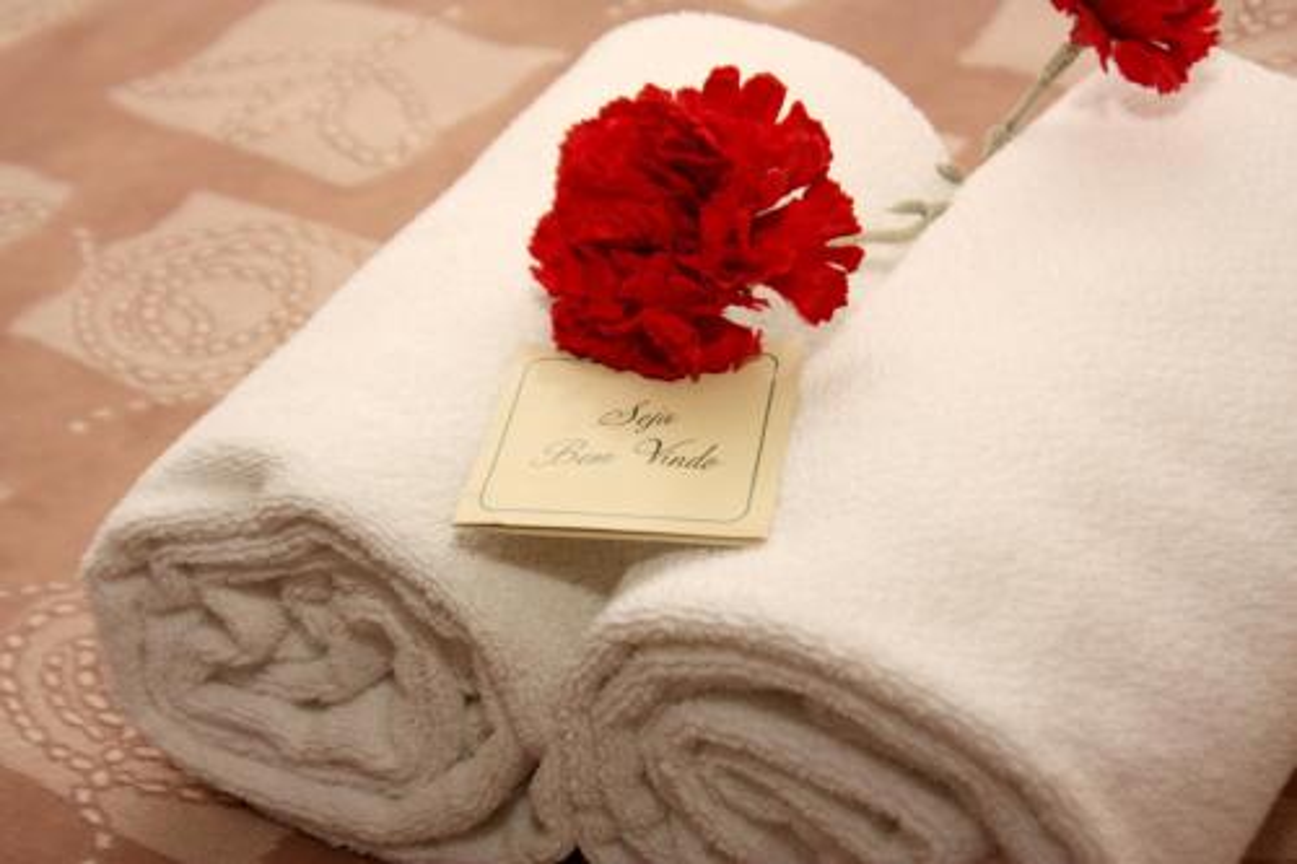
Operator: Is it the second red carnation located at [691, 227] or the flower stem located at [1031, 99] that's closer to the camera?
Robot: second red carnation
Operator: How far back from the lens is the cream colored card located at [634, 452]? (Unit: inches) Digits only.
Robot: 21.7
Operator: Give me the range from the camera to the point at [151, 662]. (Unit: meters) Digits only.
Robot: 0.600
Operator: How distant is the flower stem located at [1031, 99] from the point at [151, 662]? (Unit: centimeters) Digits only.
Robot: 25.2
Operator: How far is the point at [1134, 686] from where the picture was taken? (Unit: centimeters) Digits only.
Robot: 50.1
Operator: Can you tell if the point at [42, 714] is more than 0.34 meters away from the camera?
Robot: Yes.
